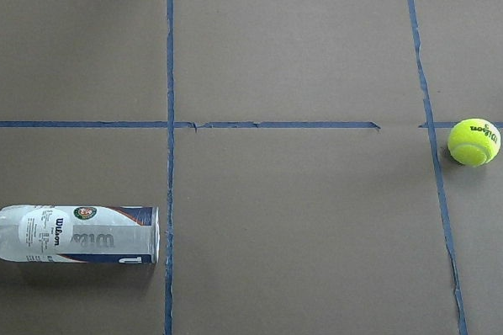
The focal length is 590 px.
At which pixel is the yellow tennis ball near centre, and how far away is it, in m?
(474, 141), 0.824 m
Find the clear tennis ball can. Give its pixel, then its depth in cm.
(23, 232), 76.2 cm
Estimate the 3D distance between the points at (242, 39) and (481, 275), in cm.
50.2
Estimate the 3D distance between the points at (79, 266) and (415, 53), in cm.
62.4
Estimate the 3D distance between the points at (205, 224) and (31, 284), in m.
0.256
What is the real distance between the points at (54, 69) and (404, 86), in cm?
55.5
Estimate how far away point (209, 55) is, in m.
0.943
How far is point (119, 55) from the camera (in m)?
0.940
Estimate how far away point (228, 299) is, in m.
0.802
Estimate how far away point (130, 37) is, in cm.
95.3
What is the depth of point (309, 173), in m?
0.866
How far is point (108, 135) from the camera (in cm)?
89.1
